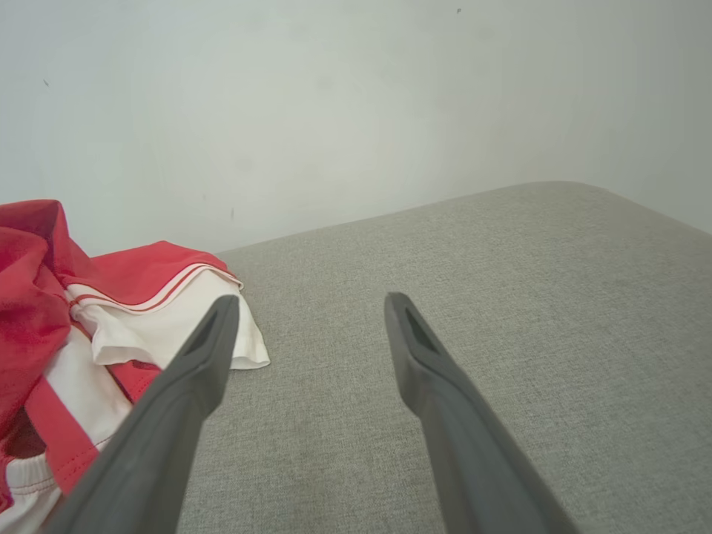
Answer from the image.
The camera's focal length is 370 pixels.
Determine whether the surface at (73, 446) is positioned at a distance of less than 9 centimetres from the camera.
Nope.
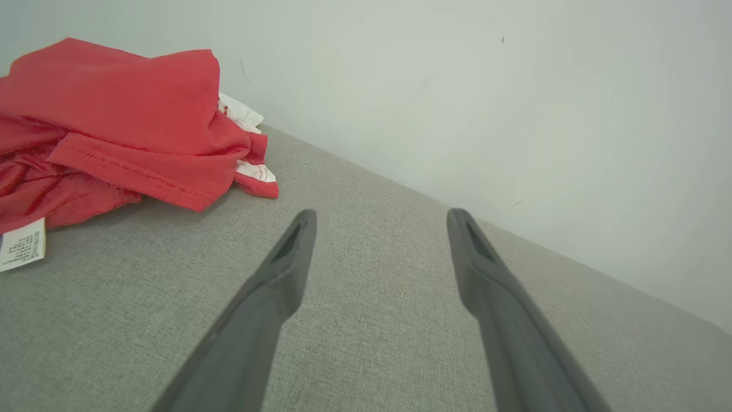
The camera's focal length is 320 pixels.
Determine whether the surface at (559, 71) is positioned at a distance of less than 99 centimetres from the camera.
Yep.
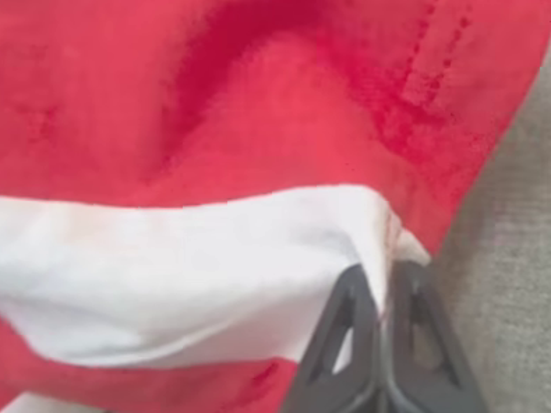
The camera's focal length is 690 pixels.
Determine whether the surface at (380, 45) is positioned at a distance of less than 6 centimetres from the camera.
Nope.
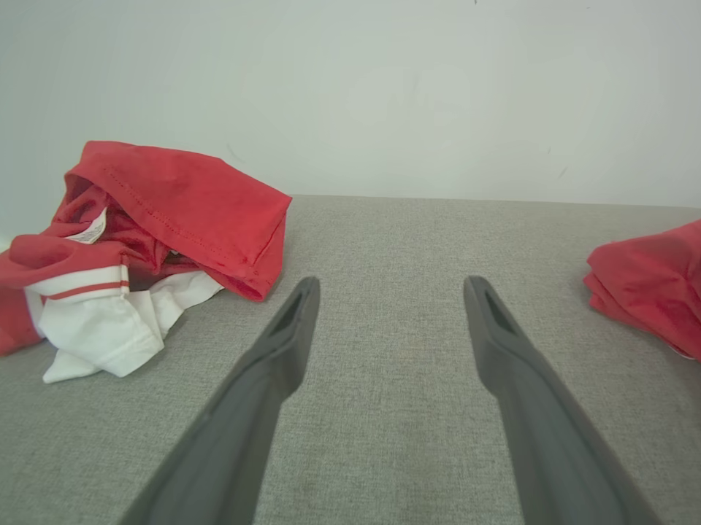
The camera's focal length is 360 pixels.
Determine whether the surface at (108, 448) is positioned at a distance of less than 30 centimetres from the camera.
Yep.
